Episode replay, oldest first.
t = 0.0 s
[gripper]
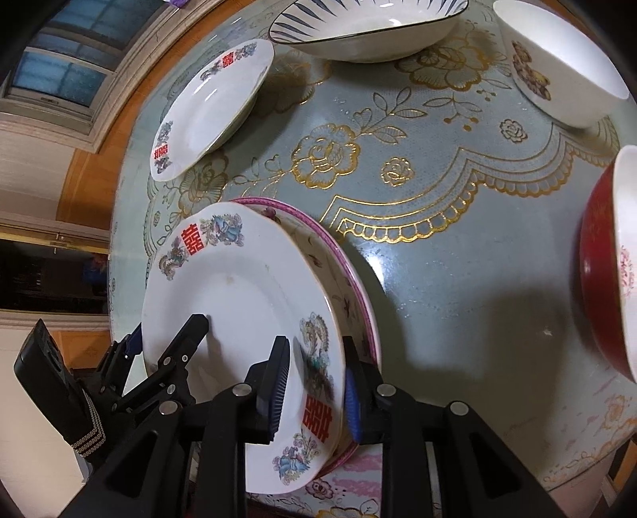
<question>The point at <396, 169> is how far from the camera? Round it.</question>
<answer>about 6 inches</answer>
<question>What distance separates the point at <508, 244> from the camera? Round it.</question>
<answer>about 4 inches</answer>
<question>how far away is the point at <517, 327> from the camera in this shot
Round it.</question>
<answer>about 4 inches</answer>
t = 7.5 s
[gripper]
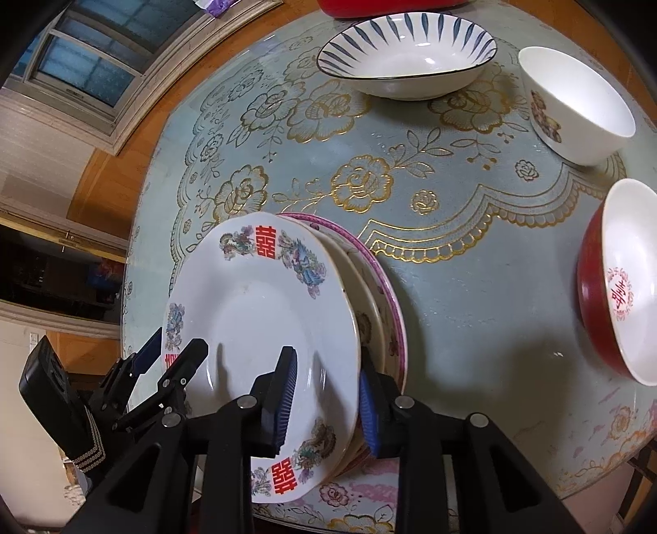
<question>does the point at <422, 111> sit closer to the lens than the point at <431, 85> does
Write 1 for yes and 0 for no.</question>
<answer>0</answer>
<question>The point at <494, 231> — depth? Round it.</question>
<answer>about 5 inches</answer>
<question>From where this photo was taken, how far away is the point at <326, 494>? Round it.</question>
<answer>about 6 inches</answer>
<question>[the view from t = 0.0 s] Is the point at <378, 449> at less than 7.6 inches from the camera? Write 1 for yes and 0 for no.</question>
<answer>1</answer>
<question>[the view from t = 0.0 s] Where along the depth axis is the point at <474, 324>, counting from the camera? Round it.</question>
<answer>about 5 inches</answer>
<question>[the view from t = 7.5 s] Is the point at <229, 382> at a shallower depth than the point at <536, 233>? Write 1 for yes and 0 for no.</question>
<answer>0</answer>
